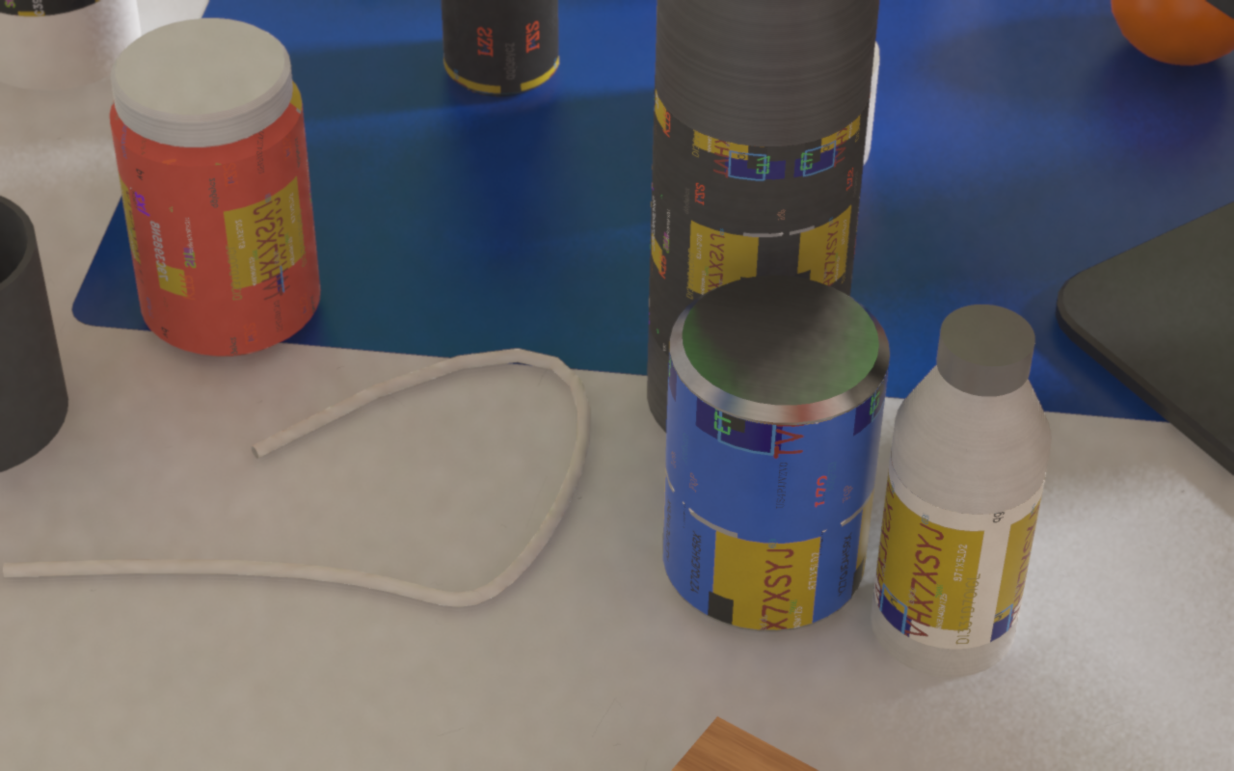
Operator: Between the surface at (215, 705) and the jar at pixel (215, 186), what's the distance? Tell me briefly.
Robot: The distance is about 197 mm.
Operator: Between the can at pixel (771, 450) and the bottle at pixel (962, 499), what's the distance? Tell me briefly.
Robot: The distance is about 64 mm.
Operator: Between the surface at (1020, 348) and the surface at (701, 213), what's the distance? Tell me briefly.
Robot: The distance is about 137 mm.
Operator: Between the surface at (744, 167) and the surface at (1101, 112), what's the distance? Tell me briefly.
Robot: The distance is about 322 mm.
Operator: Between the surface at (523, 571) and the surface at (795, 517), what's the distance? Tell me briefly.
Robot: The distance is about 115 mm.
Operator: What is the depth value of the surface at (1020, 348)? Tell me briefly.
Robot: Its depth is about 746 mm.
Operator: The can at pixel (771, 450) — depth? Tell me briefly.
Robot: The depth is 774 mm.
